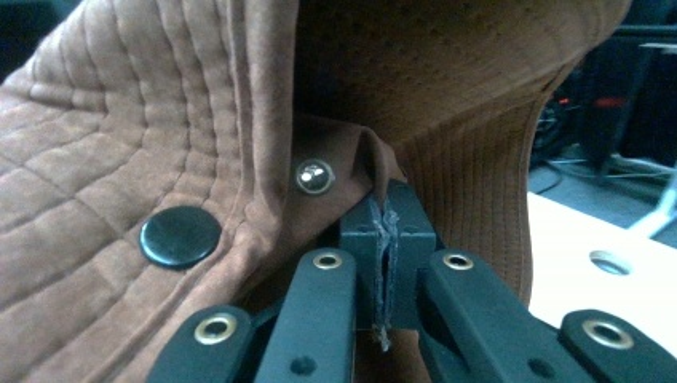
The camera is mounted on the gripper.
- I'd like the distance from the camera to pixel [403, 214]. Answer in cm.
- 8.8 cm.
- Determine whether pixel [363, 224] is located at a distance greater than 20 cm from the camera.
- No.
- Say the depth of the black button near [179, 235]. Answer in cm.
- 8.7 cm.
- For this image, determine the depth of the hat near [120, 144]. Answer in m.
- 0.108 m.
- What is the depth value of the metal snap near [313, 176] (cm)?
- 9.2 cm.
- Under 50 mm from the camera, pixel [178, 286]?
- No.
